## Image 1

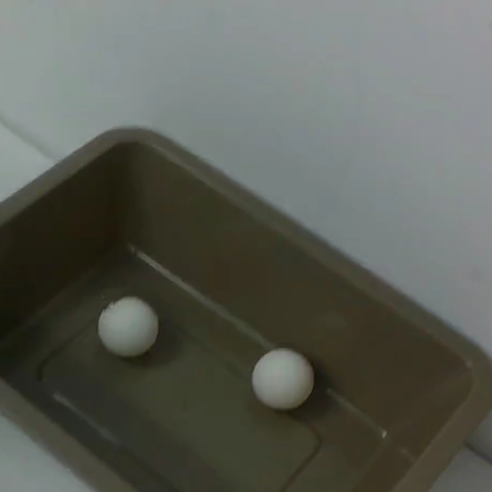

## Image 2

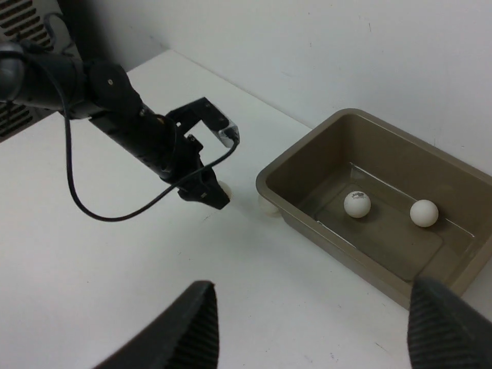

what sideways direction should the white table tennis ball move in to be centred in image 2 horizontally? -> left
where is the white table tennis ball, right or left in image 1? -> left
